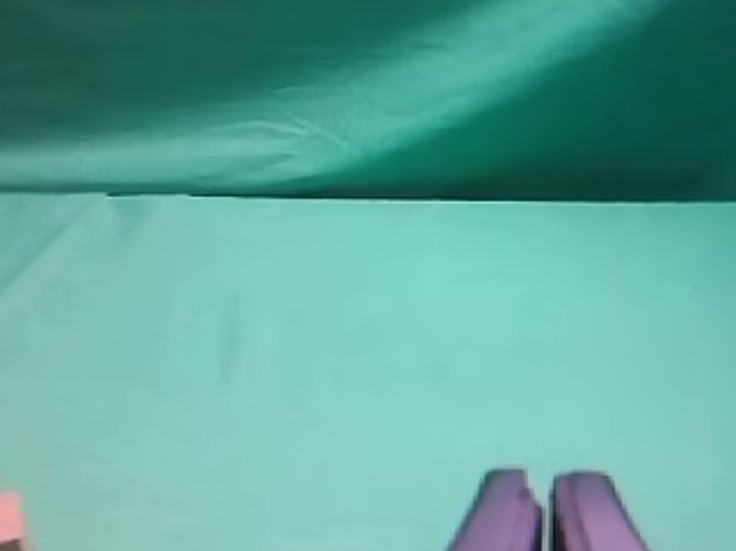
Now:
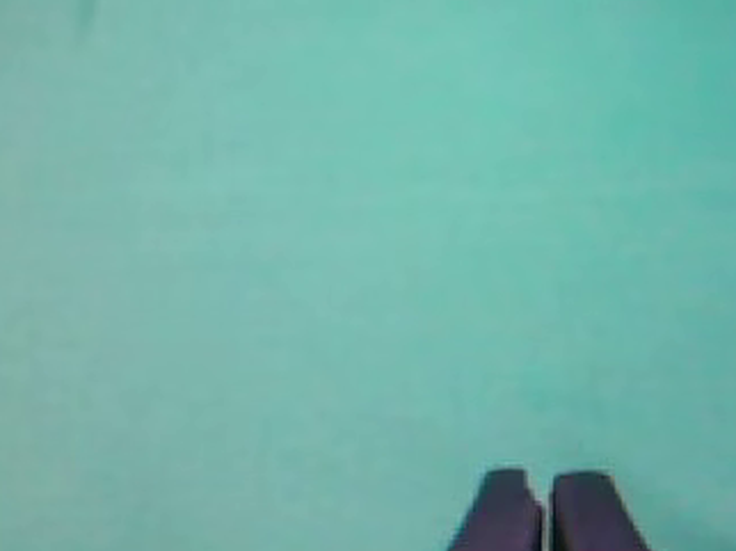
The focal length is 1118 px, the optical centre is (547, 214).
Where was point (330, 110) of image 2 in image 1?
[441, 487]
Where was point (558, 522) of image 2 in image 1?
on the gripper
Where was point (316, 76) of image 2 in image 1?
[430, 447]
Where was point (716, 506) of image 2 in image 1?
out of view
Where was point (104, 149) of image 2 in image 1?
[236, 515]
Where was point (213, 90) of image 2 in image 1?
[337, 456]
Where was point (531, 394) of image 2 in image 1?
out of view
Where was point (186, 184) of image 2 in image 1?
out of view
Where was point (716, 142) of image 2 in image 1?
out of view
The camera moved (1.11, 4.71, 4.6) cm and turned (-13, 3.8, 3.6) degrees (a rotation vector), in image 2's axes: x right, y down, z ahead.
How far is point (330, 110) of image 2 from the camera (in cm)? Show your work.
Match in image 1: (441, 487)
Lens distortion: small
Without the rotation = (441, 487) rotated by (13, -3.8, -3.6) degrees = (379, 238)
Parallax in y = 238 - 110 = 128 px
Pixels from centre = 238 - 214 = 24 px
Depth = (focal length · move down - pixels from centre · move ahead) / parallax = (1118 · 4.71 - 24 · 4.6) / 128 = (5265.78 - 110.4) / 128 = 5155.38 / 128 = 40.3 cm
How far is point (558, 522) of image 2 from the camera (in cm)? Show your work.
Match in image 1: it moves with the camera, so can't triangulate
Estimated depth ≈ 10.1 cm
